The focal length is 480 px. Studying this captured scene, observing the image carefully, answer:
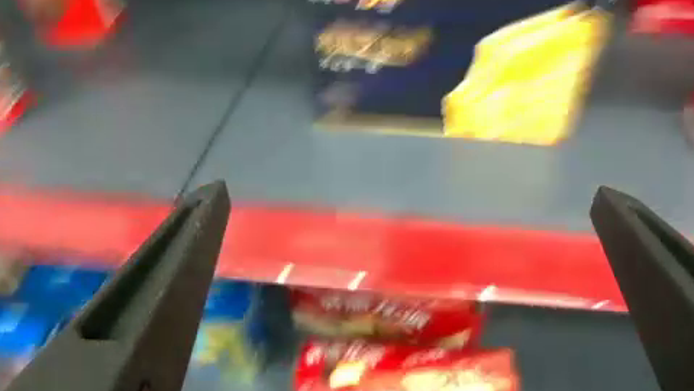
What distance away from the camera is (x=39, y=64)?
0.408 m

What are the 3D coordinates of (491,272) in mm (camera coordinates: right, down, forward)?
(80, 43, 258)

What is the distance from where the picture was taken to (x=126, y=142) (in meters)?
0.322

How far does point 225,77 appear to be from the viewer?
14.89 inches

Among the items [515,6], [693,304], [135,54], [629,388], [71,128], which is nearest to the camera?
[693,304]

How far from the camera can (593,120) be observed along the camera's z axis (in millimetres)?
323

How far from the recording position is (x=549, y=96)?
28.2 cm

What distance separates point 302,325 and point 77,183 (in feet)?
1.434

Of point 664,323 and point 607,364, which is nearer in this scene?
point 664,323

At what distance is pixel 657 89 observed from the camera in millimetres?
351

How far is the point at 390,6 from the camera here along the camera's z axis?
0.261 m

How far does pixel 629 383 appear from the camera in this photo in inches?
23.25

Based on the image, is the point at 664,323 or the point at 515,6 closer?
the point at 664,323

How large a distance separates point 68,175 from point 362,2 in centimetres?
20.4

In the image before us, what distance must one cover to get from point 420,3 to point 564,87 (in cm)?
10.0

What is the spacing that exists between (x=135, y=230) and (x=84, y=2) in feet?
0.781

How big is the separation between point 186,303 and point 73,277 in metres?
0.596

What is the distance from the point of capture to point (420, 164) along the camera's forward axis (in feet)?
0.962

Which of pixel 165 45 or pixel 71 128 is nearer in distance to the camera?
pixel 71 128

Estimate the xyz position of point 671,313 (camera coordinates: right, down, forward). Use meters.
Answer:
(0.062, 0.023, 0.086)

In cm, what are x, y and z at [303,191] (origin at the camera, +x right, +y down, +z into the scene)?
(-2.5, -0.2, 27.9)

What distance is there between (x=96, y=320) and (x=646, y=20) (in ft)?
1.579

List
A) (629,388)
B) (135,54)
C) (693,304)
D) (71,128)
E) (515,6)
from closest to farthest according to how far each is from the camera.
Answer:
(693,304), (515,6), (71,128), (135,54), (629,388)
